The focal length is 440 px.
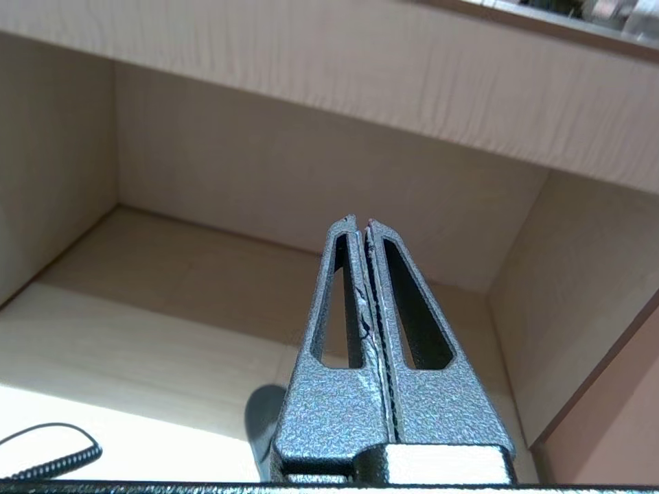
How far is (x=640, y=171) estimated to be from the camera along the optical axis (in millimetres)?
588

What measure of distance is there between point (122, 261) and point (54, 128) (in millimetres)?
355

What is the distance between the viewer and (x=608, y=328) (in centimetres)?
77.0

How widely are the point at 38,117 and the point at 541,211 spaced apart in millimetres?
1173

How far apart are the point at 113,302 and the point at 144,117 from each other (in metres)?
0.504

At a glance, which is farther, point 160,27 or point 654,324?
point 654,324

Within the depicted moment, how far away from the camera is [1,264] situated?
91.3 cm

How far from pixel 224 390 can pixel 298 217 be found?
0.555 metres

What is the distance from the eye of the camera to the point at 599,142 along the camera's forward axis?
0.575 meters

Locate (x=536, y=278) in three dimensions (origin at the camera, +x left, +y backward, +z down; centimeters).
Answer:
(-50.0, -106.8, 7.5)

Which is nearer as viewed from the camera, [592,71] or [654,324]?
[592,71]

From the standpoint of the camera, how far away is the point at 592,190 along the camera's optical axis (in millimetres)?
916

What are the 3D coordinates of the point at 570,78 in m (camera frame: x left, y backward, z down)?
(-0.296, -0.542, -0.207)

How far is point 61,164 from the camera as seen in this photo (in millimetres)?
1028

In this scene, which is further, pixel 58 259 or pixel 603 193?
pixel 58 259

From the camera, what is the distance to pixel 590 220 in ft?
2.942

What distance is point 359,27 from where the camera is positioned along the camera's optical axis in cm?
54.3

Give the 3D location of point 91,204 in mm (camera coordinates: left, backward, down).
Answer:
(642, -1195, -116)

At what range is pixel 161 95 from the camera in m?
1.156

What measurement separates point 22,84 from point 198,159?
453 mm

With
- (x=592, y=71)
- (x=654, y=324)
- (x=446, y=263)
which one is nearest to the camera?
(x=592, y=71)

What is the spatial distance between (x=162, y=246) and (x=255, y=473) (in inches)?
27.78

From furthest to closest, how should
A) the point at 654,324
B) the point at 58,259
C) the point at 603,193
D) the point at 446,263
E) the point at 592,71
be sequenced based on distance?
the point at 446,263, the point at 58,259, the point at 603,193, the point at 654,324, the point at 592,71
